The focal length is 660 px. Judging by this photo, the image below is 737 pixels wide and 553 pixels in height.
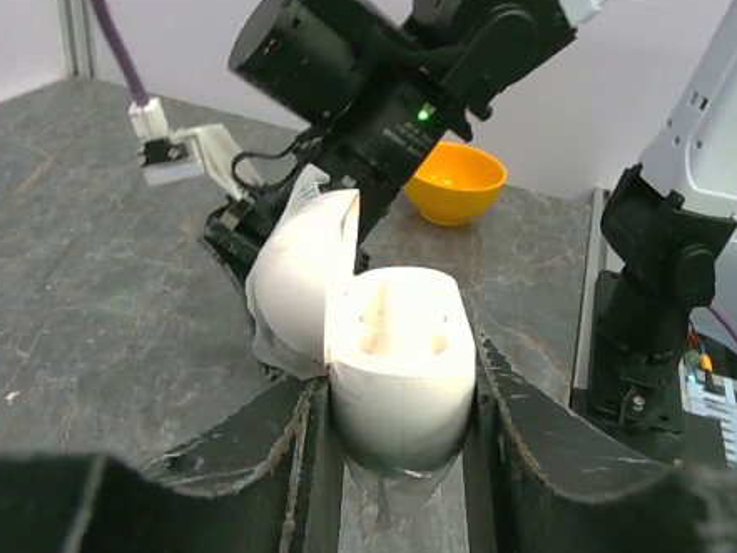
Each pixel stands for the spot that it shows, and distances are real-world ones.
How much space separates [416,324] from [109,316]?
0.450 meters

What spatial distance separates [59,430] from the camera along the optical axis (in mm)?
418

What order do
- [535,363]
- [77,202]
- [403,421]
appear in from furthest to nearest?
[77,202] > [535,363] > [403,421]

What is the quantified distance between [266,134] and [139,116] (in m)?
0.476

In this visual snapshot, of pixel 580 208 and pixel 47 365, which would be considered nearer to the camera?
pixel 47 365

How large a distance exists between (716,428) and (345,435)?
1.485ft

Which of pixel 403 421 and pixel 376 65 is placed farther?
pixel 376 65

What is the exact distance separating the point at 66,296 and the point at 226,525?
0.526 metres

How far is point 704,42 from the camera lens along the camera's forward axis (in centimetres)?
67.4

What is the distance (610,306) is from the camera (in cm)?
51.7

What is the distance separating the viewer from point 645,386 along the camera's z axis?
486 millimetres

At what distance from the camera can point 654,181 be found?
449mm

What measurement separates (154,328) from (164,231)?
0.449 ft

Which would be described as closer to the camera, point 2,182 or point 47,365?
point 47,365

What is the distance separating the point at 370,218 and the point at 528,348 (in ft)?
0.740

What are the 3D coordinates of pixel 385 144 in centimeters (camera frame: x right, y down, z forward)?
(0.9, -7.1, 35.1)

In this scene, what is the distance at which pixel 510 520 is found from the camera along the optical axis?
0.071 m

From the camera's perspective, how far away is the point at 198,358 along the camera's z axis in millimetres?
483

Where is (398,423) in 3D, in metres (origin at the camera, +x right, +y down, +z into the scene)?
(0.005, 0.023, 0.101)

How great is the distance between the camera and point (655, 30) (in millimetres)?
684

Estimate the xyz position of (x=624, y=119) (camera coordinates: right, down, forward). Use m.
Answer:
(0.299, -0.184, 0.741)

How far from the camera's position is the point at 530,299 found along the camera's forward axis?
0.587 metres

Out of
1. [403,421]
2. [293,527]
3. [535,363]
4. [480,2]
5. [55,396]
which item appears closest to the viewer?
[293,527]
